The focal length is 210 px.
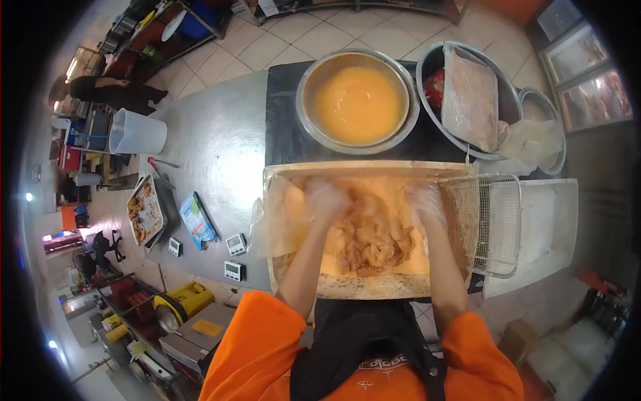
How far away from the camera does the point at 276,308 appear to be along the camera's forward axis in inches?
13.04

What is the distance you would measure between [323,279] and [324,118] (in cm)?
44.2

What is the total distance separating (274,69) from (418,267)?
802 mm

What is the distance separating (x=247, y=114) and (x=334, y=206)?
474mm

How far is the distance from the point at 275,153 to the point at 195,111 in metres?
0.457

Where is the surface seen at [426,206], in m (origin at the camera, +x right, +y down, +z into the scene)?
(0.213, -0.006, 0.427)

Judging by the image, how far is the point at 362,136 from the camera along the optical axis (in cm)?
53.0

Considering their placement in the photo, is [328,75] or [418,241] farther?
[418,241]

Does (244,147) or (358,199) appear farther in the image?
(244,147)

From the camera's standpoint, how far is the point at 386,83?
1.608 feet

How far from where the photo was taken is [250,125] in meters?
0.626

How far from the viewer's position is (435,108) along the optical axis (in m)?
0.473

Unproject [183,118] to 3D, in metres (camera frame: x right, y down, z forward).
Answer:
(-0.639, -0.391, 0.656)

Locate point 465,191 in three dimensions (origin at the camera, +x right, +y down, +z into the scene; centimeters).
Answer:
(34.4, -4.5, 44.6)

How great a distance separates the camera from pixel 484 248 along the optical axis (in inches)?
15.57

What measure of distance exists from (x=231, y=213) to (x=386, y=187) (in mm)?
522

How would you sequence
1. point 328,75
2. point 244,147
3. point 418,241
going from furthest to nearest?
1. point 244,147
2. point 418,241
3. point 328,75

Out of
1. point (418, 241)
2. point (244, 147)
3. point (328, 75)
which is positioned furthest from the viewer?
point (244, 147)

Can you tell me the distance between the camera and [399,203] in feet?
1.840

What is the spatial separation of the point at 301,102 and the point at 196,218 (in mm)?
562

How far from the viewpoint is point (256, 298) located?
0.335m

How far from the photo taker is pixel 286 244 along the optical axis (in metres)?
0.513

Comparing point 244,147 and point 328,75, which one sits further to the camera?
point 244,147
